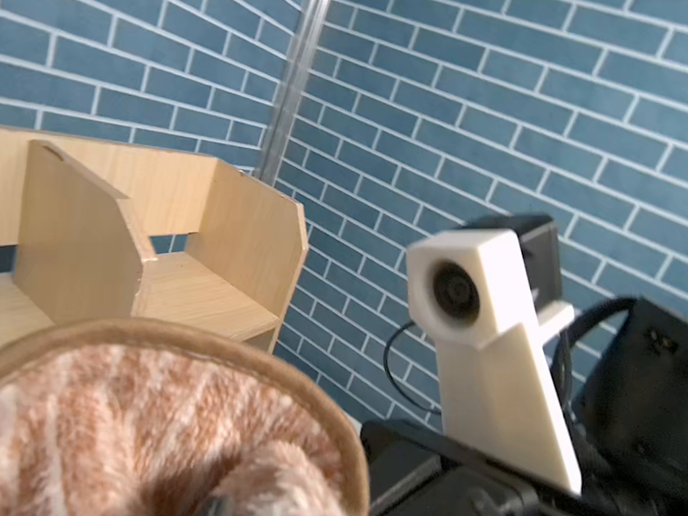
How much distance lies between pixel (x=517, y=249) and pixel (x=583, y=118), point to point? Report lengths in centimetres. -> About 61.9 cm.
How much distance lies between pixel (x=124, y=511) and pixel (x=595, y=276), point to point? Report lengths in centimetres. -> About 70.5 cm.
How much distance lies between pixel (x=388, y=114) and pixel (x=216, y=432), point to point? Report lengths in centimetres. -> About 74.2 cm.
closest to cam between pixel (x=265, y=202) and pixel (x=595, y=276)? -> Pixel (x=265, y=202).
